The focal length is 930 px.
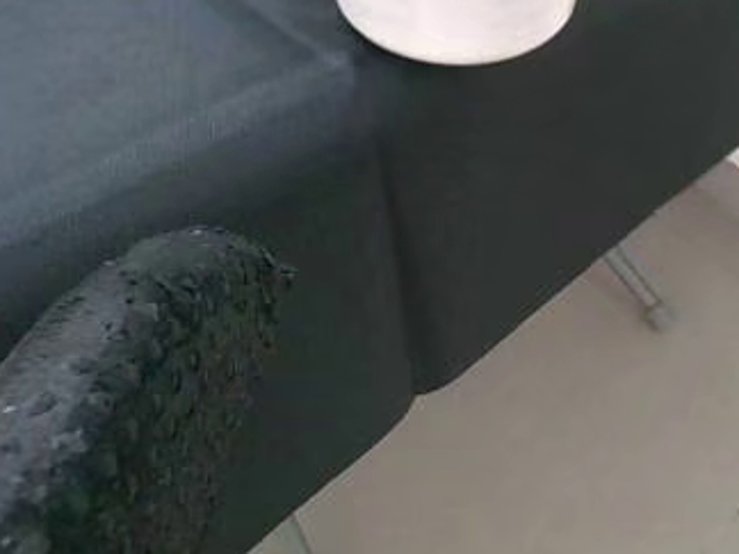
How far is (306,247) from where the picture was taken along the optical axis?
20.0 centimetres

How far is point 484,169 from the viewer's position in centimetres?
22.2

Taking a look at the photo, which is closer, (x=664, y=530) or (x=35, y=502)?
(x=35, y=502)

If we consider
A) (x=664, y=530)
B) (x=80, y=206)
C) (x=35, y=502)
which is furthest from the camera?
(x=664, y=530)

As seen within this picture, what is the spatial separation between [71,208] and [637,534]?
786 mm

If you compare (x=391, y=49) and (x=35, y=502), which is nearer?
(x=35, y=502)

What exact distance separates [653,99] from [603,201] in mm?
34

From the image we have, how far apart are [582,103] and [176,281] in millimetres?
170

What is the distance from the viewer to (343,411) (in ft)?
0.79

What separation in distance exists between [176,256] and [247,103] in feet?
0.35

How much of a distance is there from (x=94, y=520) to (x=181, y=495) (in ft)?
0.04

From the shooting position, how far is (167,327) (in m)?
0.08

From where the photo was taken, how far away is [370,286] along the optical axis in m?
0.22

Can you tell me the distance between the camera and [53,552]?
64 millimetres

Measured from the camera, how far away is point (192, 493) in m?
0.08

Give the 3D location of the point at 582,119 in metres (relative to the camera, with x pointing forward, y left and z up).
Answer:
(0.235, -0.056, 0.041)

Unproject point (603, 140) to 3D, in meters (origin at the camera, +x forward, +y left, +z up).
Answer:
(0.246, -0.064, 0.038)

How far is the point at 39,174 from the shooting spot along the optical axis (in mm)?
177

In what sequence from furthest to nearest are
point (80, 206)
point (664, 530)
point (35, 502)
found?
1. point (664, 530)
2. point (80, 206)
3. point (35, 502)

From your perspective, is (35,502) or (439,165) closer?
(35,502)

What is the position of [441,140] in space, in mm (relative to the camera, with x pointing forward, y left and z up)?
(207, -16, 31)

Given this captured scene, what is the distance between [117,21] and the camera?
204 mm
